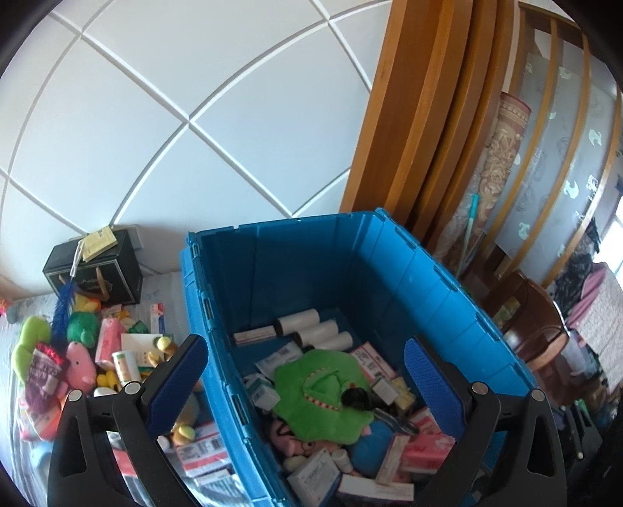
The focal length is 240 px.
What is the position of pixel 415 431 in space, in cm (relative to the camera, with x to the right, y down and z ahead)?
(21.8, 34.9, 35.6)

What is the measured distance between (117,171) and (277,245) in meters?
0.47

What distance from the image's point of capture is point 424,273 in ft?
1.39

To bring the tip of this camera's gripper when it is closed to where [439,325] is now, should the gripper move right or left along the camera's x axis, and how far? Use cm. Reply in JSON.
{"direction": "right", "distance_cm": 25.4}

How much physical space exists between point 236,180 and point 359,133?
0.40 metres

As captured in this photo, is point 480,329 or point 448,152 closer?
point 480,329

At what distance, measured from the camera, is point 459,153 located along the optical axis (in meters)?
0.63

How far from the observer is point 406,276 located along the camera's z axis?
0.46 metres

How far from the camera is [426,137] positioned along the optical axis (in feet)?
1.80

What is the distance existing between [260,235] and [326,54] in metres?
0.51

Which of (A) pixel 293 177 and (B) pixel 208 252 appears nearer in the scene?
(B) pixel 208 252

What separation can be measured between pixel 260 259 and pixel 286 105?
40.4cm

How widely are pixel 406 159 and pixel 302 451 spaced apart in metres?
0.75

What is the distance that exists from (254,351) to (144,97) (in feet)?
2.19

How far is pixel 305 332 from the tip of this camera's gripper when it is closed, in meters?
0.45

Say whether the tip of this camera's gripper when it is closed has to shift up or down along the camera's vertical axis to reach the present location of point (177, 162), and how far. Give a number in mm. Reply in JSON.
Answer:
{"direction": "up", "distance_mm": 281}

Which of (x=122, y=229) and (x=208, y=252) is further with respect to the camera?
(x=122, y=229)

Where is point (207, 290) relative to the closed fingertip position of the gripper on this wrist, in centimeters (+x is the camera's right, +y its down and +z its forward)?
(-12.6, 0.5, 14.9)

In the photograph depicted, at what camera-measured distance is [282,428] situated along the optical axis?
13.48 inches

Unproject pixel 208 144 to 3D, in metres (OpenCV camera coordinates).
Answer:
(-0.252, -0.288, 0.517)

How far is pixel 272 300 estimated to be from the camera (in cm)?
54.1

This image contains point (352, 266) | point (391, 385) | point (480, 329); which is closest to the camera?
point (480, 329)

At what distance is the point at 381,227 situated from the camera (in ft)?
1.69

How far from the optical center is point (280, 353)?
1.754 ft

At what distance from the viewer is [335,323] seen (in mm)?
592

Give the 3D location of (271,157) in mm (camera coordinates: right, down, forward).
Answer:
(-100, -278, 611)

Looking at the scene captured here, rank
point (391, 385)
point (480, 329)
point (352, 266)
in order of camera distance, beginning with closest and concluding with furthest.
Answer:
point (480, 329) < point (391, 385) < point (352, 266)
